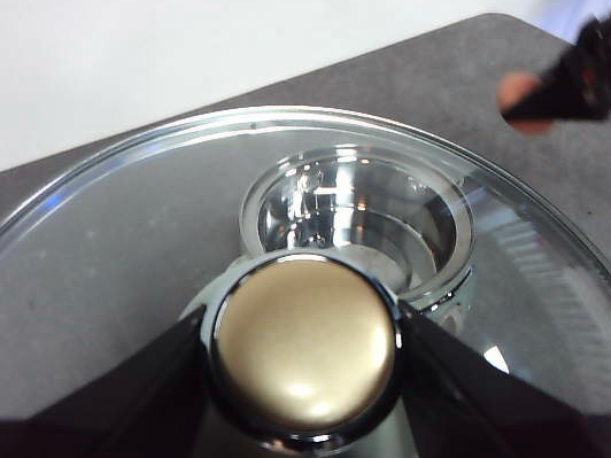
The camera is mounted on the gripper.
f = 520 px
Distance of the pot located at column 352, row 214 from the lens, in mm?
about 554 millimetres
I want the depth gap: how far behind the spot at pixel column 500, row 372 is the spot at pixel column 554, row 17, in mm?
about 1209 millimetres
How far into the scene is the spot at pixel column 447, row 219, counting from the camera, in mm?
about 529 millimetres
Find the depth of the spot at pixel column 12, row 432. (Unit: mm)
about 58 millimetres
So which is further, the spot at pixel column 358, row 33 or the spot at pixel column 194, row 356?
the spot at pixel column 358, row 33
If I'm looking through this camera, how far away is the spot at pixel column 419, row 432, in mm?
about 108 millimetres
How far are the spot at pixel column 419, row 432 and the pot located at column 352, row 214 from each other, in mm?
about 451 millimetres
